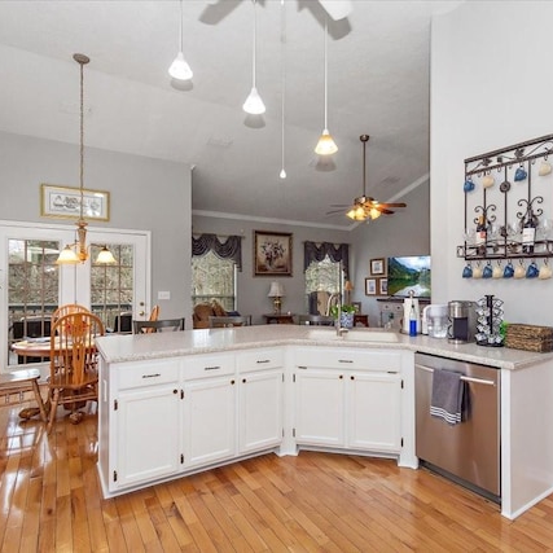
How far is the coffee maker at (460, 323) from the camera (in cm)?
281.6
